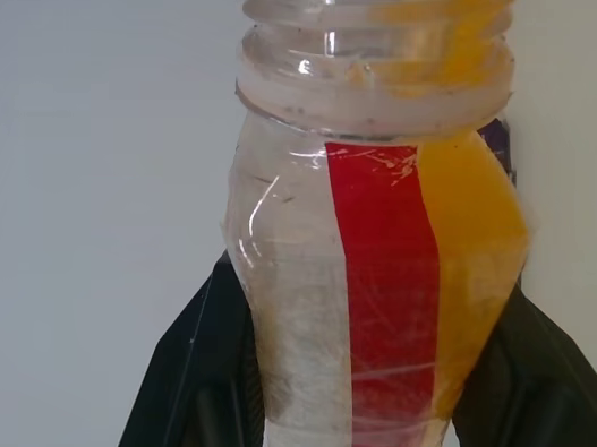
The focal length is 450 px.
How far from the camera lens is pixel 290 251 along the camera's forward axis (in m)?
0.063

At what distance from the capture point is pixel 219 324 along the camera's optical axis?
6.4 cm

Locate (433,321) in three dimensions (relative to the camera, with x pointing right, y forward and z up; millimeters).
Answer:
(18, 61, -14)

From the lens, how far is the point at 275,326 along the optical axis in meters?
0.066

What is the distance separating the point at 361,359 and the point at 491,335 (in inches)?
0.74

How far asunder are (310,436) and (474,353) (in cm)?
3.1

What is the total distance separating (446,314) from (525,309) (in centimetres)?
1.3

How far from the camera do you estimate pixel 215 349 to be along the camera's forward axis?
0.201 feet

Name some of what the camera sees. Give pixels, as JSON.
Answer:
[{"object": "bottle", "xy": [382, 264]}]

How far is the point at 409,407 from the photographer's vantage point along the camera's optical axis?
0.227 feet

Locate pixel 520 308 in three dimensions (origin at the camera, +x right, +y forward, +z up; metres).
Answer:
(0.032, 0.064, -0.012)

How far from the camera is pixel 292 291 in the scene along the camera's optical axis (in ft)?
0.208

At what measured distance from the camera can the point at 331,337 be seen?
6.4 cm

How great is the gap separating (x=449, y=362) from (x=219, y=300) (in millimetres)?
35

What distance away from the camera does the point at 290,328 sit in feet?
0.214
